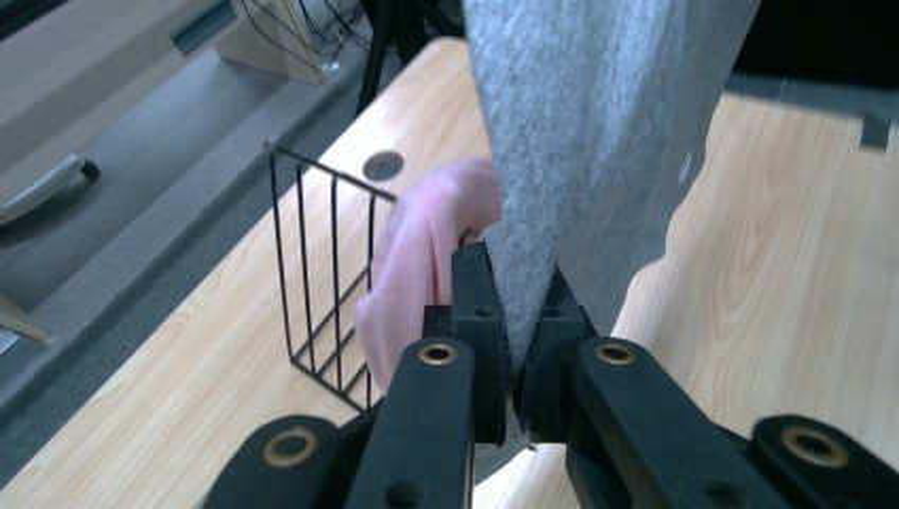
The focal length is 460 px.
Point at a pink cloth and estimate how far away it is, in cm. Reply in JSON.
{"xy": [448, 206], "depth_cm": 22.9}
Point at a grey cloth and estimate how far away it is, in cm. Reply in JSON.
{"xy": [601, 128], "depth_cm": 9.1}
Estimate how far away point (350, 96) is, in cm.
161.1
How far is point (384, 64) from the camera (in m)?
1.75
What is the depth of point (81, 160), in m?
1.53
